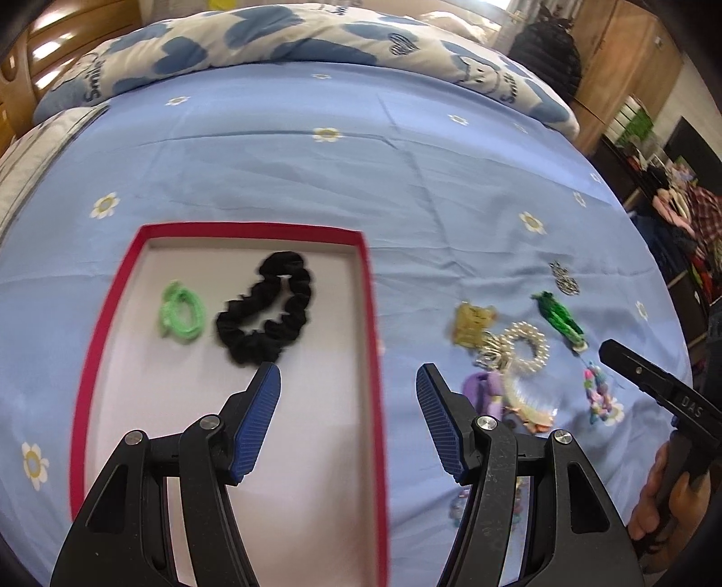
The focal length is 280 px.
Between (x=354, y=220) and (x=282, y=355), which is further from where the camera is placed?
(x=354, y=220)

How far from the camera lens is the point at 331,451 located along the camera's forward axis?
164mm

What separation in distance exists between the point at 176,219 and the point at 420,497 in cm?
33.0

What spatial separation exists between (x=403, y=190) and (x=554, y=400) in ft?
0.94

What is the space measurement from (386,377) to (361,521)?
108 mm

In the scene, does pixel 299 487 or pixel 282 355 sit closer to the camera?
pixel 299 487

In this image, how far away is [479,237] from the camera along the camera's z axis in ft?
0.98

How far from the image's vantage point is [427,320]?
0.763ft

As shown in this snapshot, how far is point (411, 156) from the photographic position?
1.176ft

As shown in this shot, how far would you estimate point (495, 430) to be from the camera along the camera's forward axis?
6.8 centimetres

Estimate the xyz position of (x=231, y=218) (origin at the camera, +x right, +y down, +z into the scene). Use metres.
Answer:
(-0.117, -0.079, 0.255)

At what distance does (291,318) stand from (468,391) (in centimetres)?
14.6

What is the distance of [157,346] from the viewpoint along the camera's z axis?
0.18 m

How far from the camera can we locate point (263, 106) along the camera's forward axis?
381mm

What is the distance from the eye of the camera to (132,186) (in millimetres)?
256

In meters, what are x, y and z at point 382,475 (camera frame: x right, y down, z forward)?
(0.020, 0.104, 0.138)
